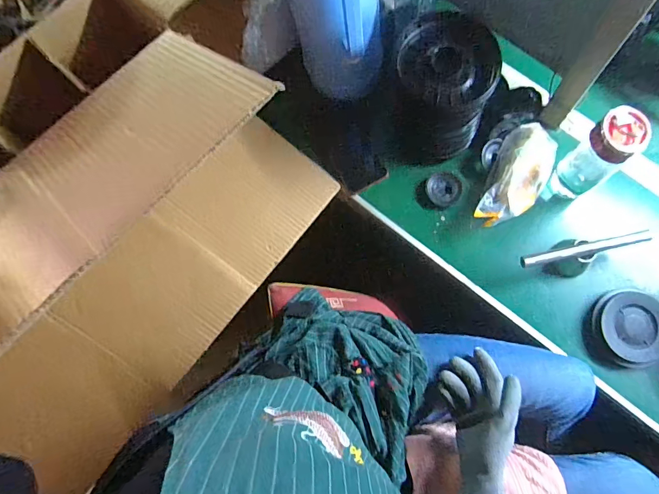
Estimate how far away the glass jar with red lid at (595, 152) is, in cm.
61.3
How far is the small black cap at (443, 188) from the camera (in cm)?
68.2
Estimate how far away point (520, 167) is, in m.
0.631
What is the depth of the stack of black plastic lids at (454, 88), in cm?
61.7
